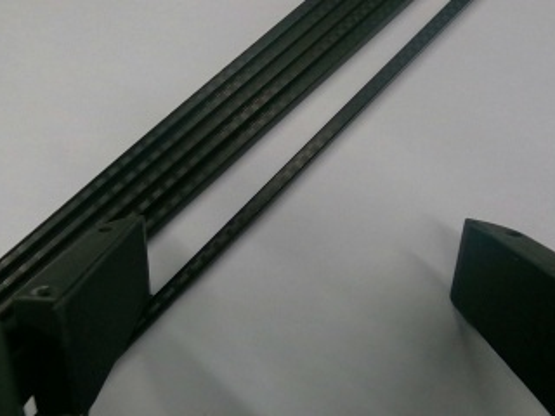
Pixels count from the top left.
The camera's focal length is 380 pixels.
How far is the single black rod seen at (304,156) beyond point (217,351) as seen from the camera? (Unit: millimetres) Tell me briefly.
Roughly 26 millimetres farther from the camera.

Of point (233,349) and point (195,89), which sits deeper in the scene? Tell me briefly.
Point (195,89), by depth.

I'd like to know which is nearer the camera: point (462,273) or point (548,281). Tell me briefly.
Point (548,281) sits closer.

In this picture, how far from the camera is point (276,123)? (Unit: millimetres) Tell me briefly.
Depth: 124 millimetres.

